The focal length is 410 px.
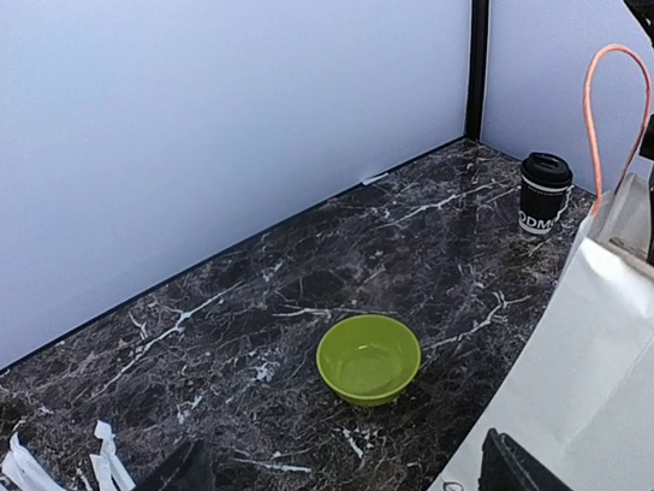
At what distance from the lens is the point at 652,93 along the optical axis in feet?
1.891

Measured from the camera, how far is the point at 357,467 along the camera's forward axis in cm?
38.2

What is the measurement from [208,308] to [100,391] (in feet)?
0.653

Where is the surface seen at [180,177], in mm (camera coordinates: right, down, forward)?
(-221, -102, 593)

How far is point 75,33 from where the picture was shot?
40.0cm

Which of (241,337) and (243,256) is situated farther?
(243,256)

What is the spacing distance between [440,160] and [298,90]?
36.7cm

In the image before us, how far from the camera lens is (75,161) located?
18.85 inches

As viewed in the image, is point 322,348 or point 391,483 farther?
point 322,348

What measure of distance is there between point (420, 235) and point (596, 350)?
50.2 centimetres

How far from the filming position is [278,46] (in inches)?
23.07

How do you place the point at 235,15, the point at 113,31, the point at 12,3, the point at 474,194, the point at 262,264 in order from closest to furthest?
the point at 12,3 < the point at 113,31 < the point at 235,15 < the point at 262,264 < the point at 474,194

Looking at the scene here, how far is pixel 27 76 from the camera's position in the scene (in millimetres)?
386

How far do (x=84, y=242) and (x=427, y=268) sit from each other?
51.3 centimetres

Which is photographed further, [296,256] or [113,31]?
[296,256]

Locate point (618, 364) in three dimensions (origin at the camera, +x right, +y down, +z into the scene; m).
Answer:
(0.143, 0.058, 0.161)

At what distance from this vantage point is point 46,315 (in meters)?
0.539

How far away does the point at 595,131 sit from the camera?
71.7 cm

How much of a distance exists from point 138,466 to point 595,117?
98.1 cm

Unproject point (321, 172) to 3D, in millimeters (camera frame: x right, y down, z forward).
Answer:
(-10, -135, 761)

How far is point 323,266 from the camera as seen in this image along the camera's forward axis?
0.628m

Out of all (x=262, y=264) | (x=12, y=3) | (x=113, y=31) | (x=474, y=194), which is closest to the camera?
(x=12, y=3)
